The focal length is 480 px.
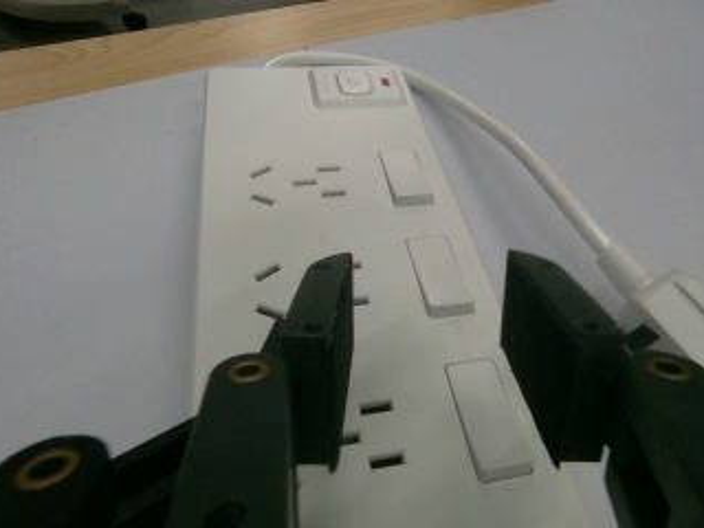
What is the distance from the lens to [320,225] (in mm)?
151

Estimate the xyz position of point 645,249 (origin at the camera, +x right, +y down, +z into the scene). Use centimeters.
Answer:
(12.0, -0.6, 18.7)

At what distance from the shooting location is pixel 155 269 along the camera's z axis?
168mm

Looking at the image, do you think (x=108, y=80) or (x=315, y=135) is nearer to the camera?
(x=315, y=135)

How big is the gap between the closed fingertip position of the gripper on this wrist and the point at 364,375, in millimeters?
27

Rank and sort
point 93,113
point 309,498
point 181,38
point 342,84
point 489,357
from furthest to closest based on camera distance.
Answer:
1. point 181,38
2. point 93,113
3. point 342,84
4. point 489,357
5. point 309,498

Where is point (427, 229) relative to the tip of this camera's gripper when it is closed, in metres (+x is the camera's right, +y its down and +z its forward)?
(0.008, -0.017, 0.041)

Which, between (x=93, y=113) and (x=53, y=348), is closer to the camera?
(x=53, y=348)

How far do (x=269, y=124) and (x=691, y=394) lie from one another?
0.160 metres

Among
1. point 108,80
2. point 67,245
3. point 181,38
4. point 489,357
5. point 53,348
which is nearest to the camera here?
point 489,357

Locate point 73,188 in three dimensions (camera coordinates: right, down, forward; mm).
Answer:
(-108, -29, 190)

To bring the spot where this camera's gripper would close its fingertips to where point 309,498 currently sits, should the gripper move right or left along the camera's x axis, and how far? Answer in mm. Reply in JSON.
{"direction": "left", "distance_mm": 26}

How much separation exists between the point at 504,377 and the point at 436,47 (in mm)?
228

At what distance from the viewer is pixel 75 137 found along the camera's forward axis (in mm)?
209

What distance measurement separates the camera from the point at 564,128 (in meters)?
0.238

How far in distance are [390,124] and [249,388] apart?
143 mm

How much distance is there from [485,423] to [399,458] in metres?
0.022

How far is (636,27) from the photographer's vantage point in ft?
1.067

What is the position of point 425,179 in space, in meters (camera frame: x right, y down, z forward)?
(0.026, -0.030, 0.166)

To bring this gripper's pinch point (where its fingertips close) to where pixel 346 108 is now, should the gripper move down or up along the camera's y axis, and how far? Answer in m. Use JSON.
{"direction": "up", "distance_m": 0.069}

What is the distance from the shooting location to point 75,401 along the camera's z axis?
0.450ft

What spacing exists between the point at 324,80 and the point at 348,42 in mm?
94

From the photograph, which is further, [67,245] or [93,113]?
[93,113]

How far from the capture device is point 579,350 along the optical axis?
70 mm

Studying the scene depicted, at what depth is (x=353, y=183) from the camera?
0.539 feet

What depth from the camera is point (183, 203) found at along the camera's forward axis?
0.188 m

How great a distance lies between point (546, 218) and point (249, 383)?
6.41 inches
